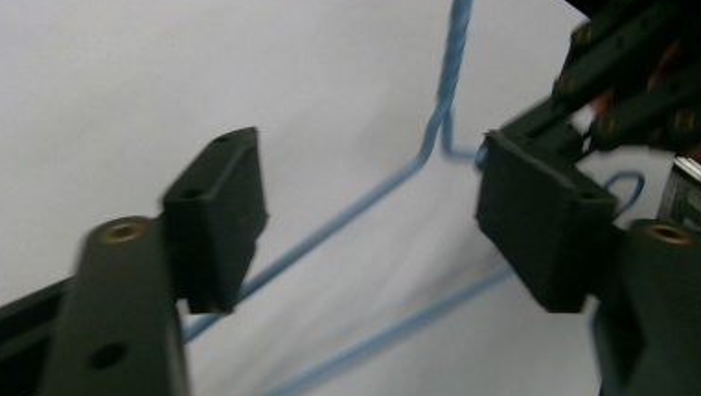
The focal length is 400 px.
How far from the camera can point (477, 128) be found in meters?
0.301

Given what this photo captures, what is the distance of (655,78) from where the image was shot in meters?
0.164

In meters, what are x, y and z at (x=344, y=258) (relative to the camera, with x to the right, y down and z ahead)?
(-0.003, 0.034, 0.222)

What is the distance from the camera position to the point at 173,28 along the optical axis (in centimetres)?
26.0

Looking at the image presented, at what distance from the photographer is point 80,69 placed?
0.227 meters

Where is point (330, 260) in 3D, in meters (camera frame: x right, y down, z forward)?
(-0.011, 0.034, 0.219)

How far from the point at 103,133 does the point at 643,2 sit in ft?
0.850

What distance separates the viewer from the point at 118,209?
19.8 centimetres

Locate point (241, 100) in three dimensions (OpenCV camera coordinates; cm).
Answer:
(-6.8, -6.1, 25.0)

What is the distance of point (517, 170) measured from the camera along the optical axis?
93 millimetres

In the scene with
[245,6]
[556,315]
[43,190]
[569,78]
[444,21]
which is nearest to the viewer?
[569,78]

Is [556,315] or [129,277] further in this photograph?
[556,315]

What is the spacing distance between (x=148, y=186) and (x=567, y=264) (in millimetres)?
197

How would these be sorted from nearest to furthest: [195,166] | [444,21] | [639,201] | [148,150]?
[195,166], [148,150], [639,201], [444,21]

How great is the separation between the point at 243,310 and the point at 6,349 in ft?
0.438

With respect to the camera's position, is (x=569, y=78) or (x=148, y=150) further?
(x=148, y=150)

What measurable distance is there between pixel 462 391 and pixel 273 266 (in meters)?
0.118

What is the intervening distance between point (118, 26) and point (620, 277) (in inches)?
11.38

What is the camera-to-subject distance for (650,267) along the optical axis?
0.066 m

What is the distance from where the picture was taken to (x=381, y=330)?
209 millimetres

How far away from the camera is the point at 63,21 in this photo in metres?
0.238

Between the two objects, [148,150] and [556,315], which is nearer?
[148,150]

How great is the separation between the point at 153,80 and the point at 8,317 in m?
0.202
